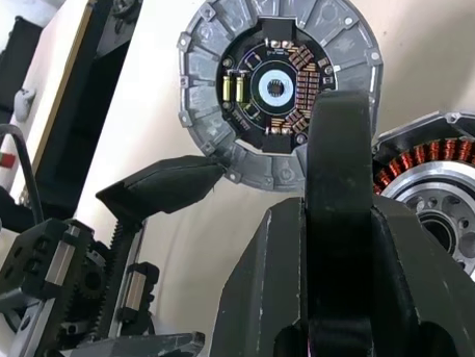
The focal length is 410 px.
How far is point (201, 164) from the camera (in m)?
0.19
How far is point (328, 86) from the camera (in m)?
0.18
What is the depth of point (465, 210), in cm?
15.0
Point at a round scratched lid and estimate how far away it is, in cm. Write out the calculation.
Position in the image: (275, 39)
Edge pixels: (194, 141), (357, 10)
Span in the image = √((357 − 194)² + (141 − 10)²) = 209 px
Physical span ≈ 9.8 cm
Depth = focal length × physical span / span in the image = 410 × 9.8 / 209 = 19.2 cm
